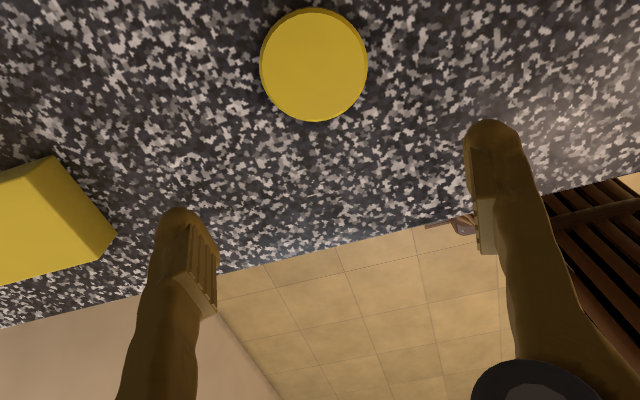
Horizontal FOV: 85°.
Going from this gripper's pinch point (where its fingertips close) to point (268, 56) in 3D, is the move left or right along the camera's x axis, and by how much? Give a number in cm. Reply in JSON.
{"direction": "left", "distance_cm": 3.1}

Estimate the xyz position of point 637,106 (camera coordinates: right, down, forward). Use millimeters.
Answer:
(195, -57, 213)

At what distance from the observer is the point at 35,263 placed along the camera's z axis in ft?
0.79

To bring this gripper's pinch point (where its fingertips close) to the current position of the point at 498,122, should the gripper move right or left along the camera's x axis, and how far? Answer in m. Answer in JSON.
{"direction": "right", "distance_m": 0.053}

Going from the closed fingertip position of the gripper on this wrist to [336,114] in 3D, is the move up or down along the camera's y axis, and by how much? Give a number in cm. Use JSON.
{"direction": "up", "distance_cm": 4.9}

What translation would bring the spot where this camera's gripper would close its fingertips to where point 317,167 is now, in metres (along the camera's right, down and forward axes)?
(-0.005, -0.020, 0.099)

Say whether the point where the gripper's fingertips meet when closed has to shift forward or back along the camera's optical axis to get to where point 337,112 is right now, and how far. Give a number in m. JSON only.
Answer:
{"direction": "forward", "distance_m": 0.067}

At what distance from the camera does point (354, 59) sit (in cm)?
18.7

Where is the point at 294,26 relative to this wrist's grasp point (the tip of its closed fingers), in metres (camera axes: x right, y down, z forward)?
(-0.016, -0.087, 0.042)

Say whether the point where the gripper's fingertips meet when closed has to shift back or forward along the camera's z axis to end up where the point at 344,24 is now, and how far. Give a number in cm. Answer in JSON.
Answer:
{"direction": "forward", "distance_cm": 4.2}

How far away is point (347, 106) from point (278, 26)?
56 mm

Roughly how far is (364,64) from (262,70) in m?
0.06

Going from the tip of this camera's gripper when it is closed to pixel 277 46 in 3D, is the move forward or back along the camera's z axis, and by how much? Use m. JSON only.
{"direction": "forward", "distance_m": 0.048}

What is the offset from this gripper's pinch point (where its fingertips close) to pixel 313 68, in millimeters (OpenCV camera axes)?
(-7, -70, 54)

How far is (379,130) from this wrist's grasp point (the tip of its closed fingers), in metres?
0.10

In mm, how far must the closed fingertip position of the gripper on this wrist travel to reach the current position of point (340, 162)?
100

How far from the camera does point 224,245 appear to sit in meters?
0.27

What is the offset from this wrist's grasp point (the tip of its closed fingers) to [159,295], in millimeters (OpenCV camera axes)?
(-50, 29, -35)

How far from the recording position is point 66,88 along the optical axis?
8.04 inches

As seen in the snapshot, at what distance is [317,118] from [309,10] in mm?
56
